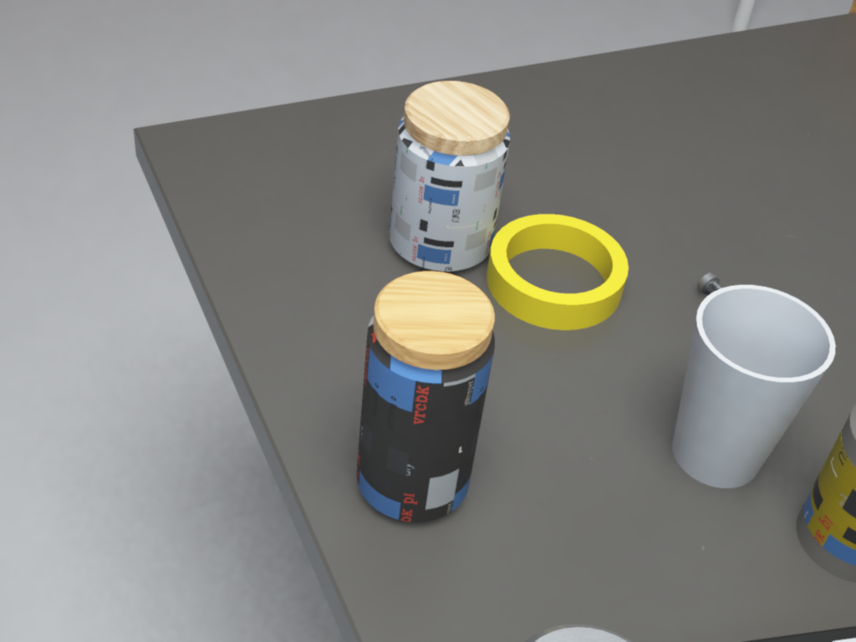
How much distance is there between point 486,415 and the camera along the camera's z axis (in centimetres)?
73.4

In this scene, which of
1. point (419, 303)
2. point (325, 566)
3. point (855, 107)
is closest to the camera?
point (419, 303)

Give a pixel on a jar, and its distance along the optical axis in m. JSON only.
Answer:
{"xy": [449, 175], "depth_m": 0.764}

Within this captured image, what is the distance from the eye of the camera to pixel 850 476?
62.7 centimetres

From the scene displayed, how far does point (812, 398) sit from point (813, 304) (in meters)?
0.097

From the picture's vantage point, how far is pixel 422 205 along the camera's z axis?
787mm

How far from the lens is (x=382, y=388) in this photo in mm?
599

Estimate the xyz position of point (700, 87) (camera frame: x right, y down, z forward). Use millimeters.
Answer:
(247, -211, 1047)

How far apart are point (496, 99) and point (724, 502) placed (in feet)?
1.000

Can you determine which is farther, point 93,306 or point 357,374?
point 93,306

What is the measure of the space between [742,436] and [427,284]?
21.0cm

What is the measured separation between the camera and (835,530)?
2.135ft

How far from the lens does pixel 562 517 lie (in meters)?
0.681

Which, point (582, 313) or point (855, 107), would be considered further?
point (855, 107)

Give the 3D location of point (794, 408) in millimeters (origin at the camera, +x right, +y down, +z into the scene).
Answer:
(207, 49, 653)

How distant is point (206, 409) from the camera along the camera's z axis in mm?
1533

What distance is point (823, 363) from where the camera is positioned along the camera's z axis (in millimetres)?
647

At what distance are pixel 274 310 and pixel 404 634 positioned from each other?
0.260 m
